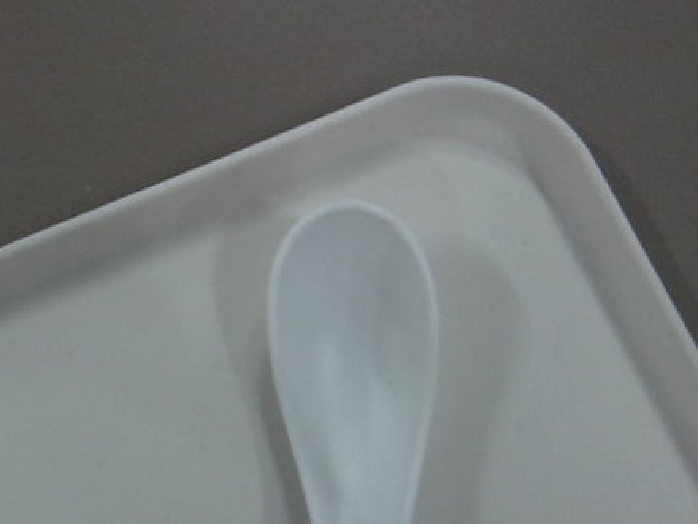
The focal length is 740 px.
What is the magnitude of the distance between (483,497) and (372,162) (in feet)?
0.265

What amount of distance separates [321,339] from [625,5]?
0.398 feet

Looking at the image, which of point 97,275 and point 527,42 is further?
point 527,42

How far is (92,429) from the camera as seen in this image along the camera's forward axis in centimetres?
16.1

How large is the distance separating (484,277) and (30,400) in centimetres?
10.7

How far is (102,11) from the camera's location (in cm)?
18.3

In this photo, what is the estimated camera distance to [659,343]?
0.568ft

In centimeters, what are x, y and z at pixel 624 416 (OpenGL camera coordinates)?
(6.3, -3.5, -17.3)

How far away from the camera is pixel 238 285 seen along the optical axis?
0.171 m

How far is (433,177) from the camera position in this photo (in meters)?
0.180

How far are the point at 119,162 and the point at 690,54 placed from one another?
0.148m

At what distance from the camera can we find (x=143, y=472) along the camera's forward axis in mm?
160

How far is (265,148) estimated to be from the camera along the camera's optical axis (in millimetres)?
168

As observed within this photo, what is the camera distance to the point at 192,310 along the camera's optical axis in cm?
16.8

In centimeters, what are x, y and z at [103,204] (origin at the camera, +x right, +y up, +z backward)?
(-5.8, 1.4, -17.3)

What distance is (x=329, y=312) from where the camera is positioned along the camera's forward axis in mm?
160

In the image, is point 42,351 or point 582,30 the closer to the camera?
point 42,351

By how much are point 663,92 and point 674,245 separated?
0.132ft

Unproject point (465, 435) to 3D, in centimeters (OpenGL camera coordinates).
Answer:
(2.6, -3.9, -16.8)

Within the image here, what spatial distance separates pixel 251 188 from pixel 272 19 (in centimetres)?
4.7
